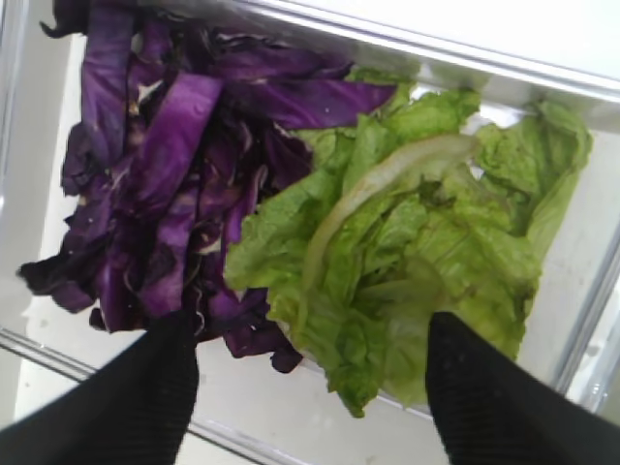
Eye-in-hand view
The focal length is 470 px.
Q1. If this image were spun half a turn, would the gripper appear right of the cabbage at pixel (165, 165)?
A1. no

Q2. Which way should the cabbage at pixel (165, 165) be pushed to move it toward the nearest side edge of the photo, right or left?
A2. left

